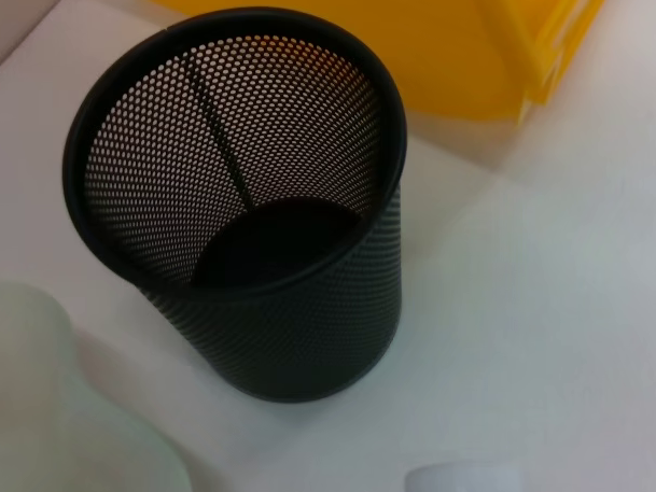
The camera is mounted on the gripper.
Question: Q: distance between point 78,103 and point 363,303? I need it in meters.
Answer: 0.193

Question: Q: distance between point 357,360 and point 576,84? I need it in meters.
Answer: 0.155

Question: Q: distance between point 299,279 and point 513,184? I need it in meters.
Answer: 0.144

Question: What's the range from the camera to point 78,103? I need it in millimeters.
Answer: 303

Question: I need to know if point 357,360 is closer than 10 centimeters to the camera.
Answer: no

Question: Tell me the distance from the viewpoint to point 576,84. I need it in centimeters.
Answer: 27.8

